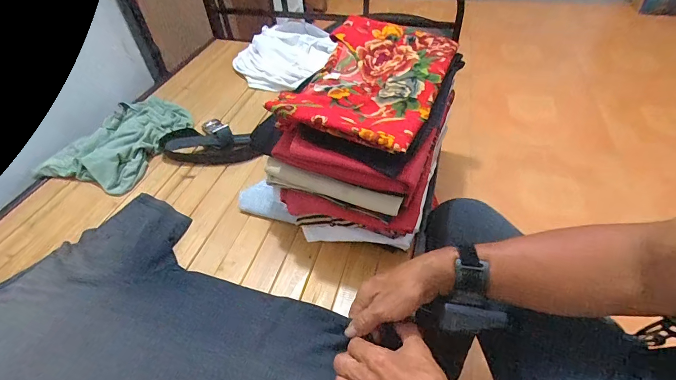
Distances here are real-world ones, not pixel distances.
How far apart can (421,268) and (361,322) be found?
0.102 m

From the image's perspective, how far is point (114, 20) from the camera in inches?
34.78

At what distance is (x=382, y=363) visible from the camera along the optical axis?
1.266 ft

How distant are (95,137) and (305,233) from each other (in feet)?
1.783

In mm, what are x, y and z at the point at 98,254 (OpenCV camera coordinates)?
(-400, 108, 588)

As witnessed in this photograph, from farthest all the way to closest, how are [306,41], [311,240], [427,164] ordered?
[306,41]
[311,240]
[427,164]

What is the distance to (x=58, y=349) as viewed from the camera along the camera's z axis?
48.7 centimetres

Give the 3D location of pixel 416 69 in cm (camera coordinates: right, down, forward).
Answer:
(12.1, -18.6, 54.0)

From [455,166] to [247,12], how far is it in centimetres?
89.6

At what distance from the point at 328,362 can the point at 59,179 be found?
2.201ft

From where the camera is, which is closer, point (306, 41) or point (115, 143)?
point (115, 143)

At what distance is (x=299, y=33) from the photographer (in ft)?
3.553

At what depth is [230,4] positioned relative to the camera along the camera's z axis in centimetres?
118.0

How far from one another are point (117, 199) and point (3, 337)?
0.269m

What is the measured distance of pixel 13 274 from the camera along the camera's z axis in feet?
1.878

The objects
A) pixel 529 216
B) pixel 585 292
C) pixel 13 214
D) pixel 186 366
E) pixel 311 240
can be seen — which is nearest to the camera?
pixel 585 292

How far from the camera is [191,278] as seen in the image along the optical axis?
555mm

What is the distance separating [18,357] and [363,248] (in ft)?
1.664

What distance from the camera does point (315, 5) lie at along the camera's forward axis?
227.2 cm

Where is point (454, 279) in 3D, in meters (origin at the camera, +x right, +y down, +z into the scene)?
(0.132, 0.101, 0.397)

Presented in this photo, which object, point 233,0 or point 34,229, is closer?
point 34,229

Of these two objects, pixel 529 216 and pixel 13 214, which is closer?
pixel 13 214

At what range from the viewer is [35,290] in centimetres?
54.4
